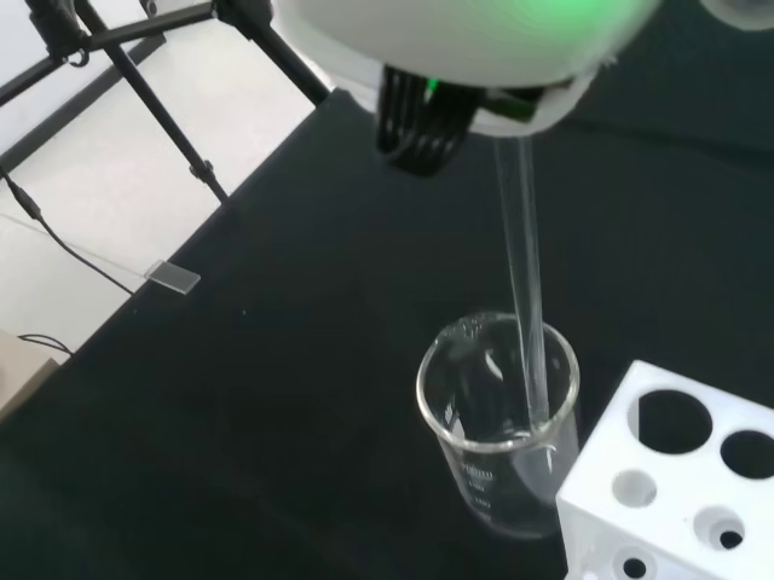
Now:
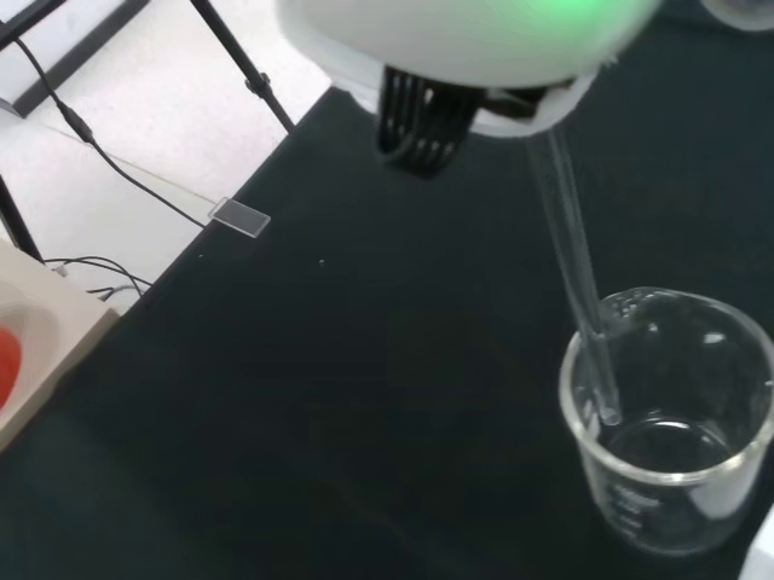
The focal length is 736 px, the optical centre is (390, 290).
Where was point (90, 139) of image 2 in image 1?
[38, 216]
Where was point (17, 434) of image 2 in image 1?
out of view
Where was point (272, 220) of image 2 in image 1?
[202, 279]
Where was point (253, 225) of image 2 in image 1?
[184, 283]
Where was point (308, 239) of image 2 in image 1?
[234, 294]
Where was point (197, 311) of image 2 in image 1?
[131, 357]
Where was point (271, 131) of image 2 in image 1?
hidden
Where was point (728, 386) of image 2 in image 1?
[552, 388]
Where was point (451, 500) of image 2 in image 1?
[347, 506]
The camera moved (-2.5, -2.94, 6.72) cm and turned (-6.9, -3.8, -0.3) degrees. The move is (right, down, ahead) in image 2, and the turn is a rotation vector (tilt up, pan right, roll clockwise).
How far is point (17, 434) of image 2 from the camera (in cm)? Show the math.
In image 1: out of view, so can't triangulate
Estimated depth ≈ 44.4 cm
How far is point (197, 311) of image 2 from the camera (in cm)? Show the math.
In image 1: (131, 357)
Lens distortion: small
Corrected for the turn = (131, 357) rotated by (6.9, 3.8, 0.3) degrees = (185, 266)
Disparity in y = 266 − 311 = -45 px
Pixels from centre = 266 − 290 = -24 px
Depth = (focal length × move down − pixels from centre × move ahead) ÷ disparity = (736 × (-2.94) − (-24) × 6.72) ÷ (-45) = (-2163.84 − (-161.28)) ÷ (-45) = -2002.56 ÷ (-45) = 44.5 cm
